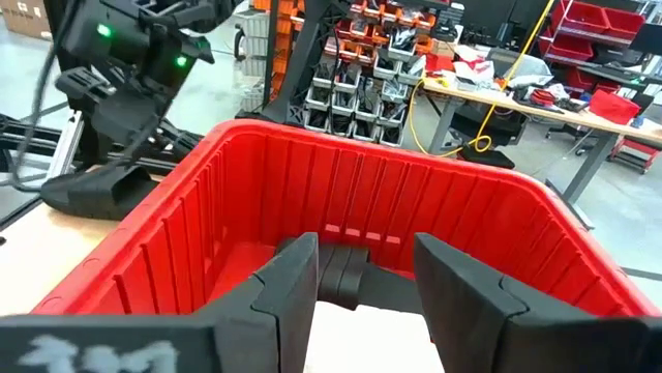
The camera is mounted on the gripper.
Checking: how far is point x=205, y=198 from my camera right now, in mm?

361 millimetres

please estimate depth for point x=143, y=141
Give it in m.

0.391 metres

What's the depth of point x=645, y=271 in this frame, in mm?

2162 millimetres

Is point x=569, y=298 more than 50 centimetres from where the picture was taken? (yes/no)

no

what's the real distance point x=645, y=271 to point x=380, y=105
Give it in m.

2.030 metres

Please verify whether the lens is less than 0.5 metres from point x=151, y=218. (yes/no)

yes

